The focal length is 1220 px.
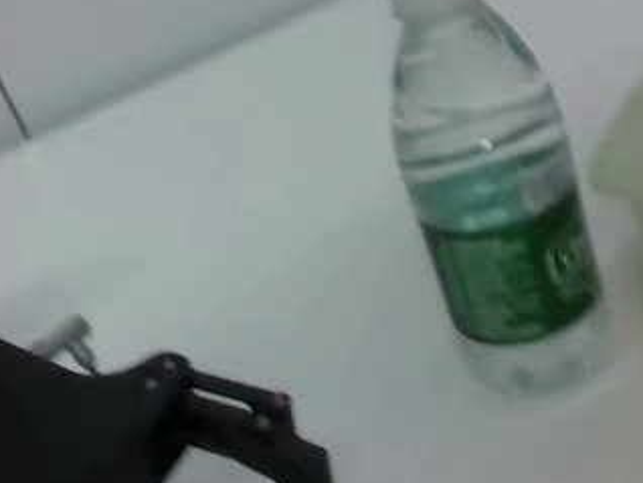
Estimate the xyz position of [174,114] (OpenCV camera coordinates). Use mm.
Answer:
(-98, -86, 816)

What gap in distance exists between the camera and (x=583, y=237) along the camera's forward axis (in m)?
0.45

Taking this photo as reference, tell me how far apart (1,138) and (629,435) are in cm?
56.0

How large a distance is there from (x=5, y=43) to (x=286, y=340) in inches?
15.33

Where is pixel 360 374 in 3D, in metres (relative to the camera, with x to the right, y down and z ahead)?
(0.017, 0.056, 0.517)

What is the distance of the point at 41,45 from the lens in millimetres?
845

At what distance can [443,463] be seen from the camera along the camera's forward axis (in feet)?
1.50

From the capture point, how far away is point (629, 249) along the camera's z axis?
0.53 metres

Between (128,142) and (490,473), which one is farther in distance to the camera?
(128,142)

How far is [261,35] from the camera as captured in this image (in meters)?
0.89

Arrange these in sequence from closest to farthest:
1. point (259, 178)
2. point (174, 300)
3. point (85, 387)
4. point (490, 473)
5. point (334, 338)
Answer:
1. point (85, 387)
2. point (490, 473)
3. point (334, 338)
4. point (174, 300)
5. point (259, 178)

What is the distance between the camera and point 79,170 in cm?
79.0

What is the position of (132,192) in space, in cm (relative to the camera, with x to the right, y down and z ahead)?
(-11.4, -2.9, 73.6)

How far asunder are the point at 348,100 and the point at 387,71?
0.114 ft

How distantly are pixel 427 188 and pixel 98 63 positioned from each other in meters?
0.49

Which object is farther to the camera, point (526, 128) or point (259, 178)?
point (259, 178)

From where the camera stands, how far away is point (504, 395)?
0.48 metres

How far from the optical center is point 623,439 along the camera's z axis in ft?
1.44

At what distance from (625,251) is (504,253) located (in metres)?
0.12

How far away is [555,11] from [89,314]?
0.34 metres

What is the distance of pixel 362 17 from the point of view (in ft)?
2.81

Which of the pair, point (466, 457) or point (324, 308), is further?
point (324, 308)

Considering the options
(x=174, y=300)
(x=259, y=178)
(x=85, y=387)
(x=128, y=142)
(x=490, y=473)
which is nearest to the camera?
(x=85, y=387)
